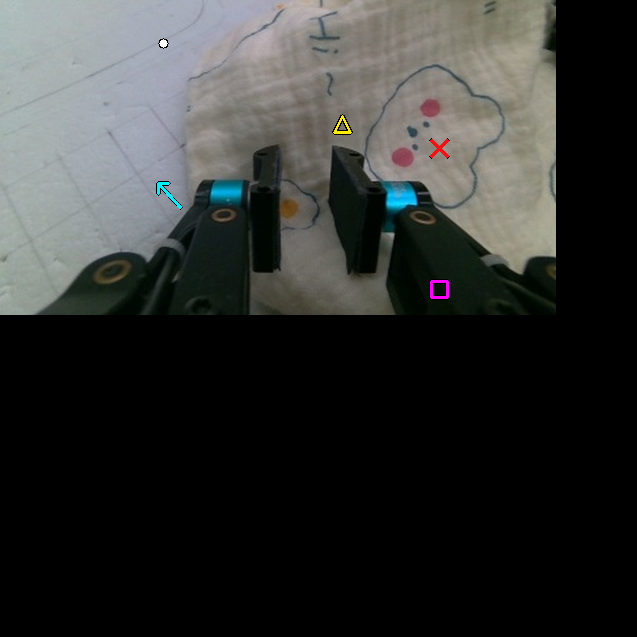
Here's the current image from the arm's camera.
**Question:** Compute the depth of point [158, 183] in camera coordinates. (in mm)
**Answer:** Approx. 110 mm

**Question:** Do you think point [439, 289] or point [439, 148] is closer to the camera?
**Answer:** Point [439, 289]

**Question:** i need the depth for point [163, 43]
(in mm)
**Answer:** Approx. 142 mm

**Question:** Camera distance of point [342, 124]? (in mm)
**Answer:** Approx. 112 mm

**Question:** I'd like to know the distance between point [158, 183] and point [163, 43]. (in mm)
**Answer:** Approx. 75 mm

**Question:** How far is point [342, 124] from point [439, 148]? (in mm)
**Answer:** Approx. 44 mm

